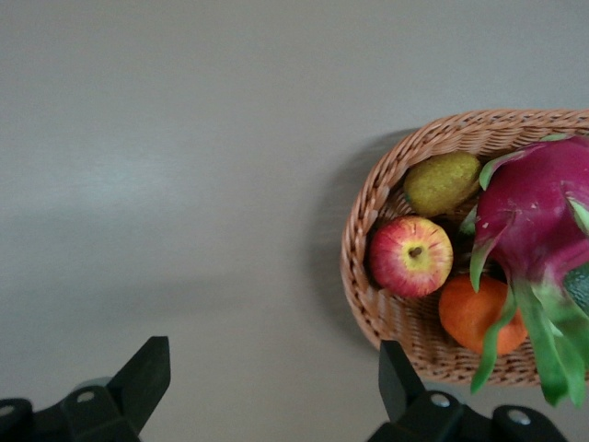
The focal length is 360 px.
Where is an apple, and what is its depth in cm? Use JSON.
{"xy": [409, 252], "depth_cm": 30.4}
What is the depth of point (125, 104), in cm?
34.3
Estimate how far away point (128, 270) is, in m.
0.365
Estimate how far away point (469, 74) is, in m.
0.345
